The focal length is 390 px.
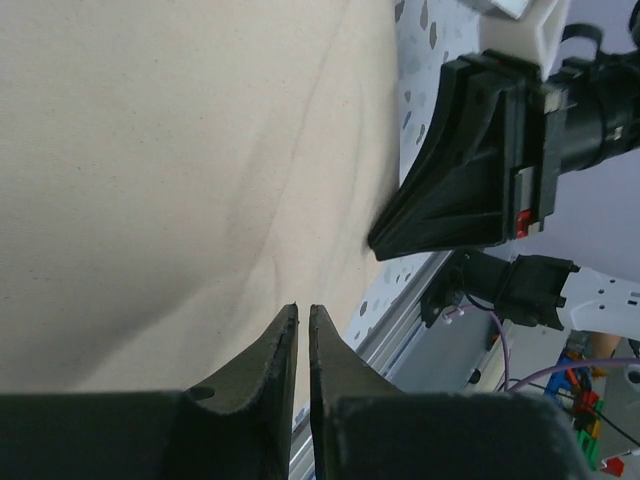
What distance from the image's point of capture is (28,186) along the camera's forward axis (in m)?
0.11

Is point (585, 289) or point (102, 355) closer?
point (102, 355)

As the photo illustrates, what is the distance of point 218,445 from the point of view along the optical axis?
0.04 m

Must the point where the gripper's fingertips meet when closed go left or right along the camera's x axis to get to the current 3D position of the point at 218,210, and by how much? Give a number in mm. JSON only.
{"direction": "left", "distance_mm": 36}

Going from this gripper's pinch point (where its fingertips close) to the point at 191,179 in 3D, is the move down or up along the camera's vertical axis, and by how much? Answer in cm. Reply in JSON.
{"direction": "up", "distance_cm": 4.9}

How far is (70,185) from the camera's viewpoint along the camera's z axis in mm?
117

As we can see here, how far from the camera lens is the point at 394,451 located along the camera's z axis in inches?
1.20

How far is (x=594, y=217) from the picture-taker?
0.70 m

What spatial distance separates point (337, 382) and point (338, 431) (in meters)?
0.05

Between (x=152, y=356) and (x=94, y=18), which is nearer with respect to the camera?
(x=94, y=18)

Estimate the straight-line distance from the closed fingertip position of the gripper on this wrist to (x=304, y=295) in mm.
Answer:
70

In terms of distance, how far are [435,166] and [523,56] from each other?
0.235 ft

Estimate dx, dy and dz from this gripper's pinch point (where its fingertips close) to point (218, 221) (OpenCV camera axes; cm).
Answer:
(-3.7, -3.3, 1.3)

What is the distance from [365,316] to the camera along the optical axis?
1.309ft

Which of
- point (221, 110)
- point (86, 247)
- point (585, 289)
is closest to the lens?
point (86, 247)

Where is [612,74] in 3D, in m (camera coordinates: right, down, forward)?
(0.161, -0.095, 0.217)

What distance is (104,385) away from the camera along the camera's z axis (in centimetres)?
14.0

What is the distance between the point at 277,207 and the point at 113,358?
3.63 inches

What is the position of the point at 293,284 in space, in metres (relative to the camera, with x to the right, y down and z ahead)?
(-0.018, 0.022, 0.208)

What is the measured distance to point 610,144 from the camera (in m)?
0.22

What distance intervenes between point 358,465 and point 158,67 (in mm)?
137

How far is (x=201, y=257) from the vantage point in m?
0.16

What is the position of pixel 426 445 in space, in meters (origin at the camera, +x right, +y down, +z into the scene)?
(0.008, 0.016, 0.031)

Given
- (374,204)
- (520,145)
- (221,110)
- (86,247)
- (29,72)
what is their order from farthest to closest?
1. (374,204)
2. (520,145)
3. (221,110)
4. (86,247)
5. (29,72)

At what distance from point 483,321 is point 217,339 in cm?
78.9

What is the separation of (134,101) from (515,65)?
18.3 centimetres
